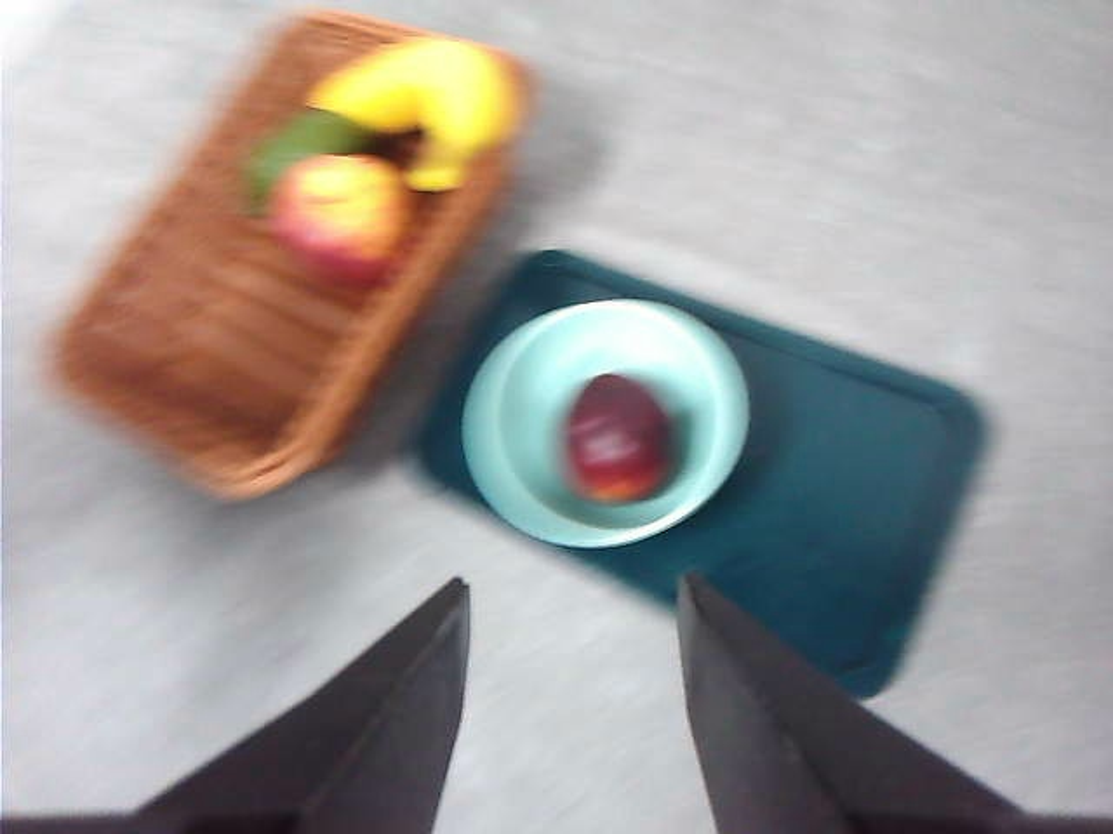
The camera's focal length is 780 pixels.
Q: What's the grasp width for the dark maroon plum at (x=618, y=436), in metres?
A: ~0.048 metres
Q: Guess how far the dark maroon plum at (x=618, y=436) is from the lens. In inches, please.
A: ~13.8 inches
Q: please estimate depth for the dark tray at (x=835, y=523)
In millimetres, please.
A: ~373 millimetres
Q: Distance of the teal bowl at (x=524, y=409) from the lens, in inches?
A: ~15.4 inches
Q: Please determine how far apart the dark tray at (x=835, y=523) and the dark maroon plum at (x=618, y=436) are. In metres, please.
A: ~0.115 metres
